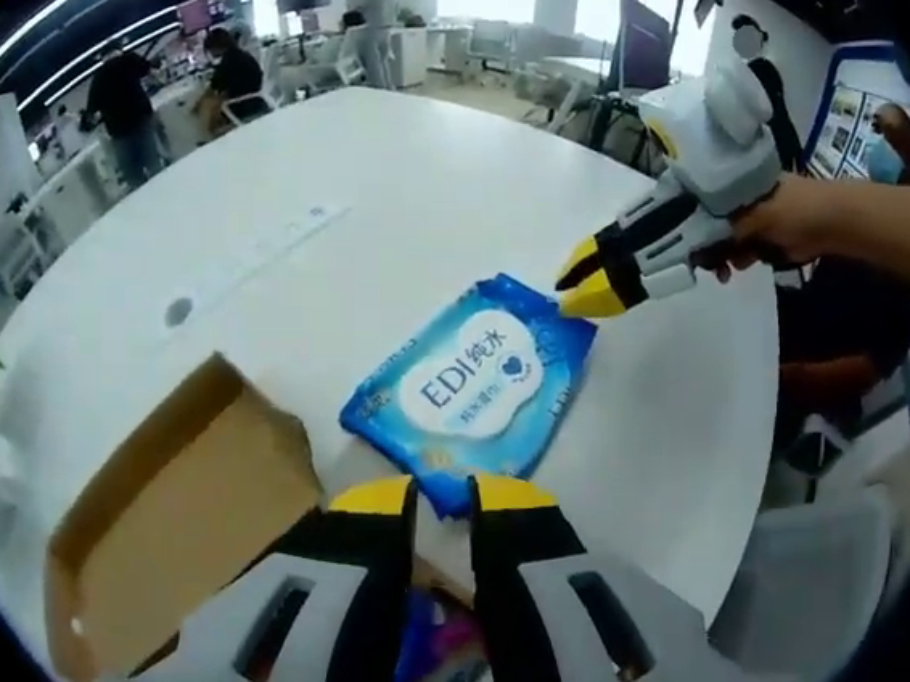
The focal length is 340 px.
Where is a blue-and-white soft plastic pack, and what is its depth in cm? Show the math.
Location: (468, 401)
Endpoints: (421, 333), (545, 447)
Apparent span = sqrt((545 - 421)**2 + (447 - 333)**2) = 168 px
True span ~ 11.6 cm
Depth = focal length * true span / apparent span = 340 * 11.6 / 168 = 23.5 cm
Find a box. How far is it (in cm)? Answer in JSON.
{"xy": [211, 480], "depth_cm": 18.1}
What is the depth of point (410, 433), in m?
0.20
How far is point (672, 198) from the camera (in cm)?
17.7
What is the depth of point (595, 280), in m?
0.20
